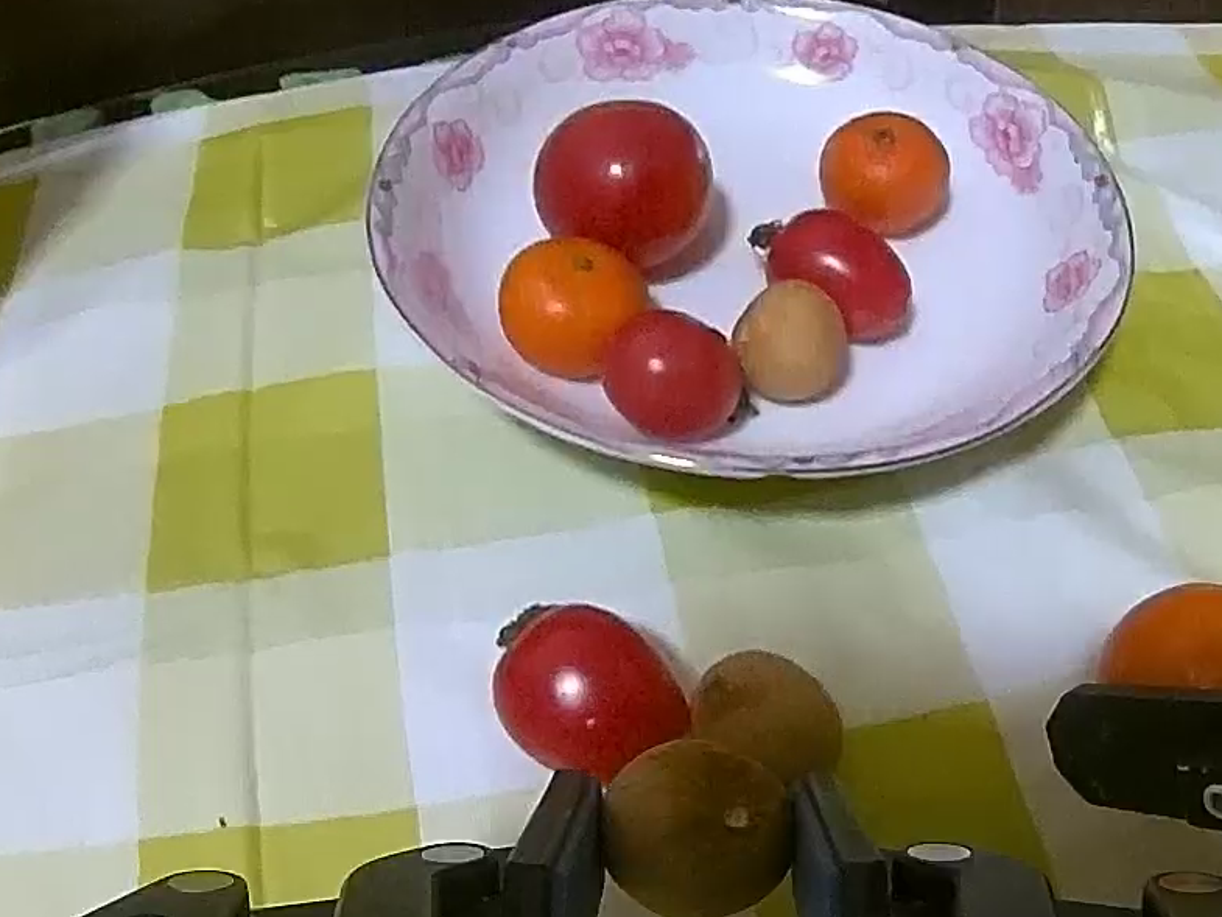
Seen from the reverse side of a transparent slide of this photo, which side of the red tomato at (587,688) is the tan fruit at (793,341) on: left or right?
left

Does moving the red tomato at (587,688) a short way to the right in the image take it farther from the tan fruit at (793,341)?
no

Trimming the picture strip by strip from its top, does the tan fruit at (793,341) survive longer than the brown round fruit at (693,829)?
no

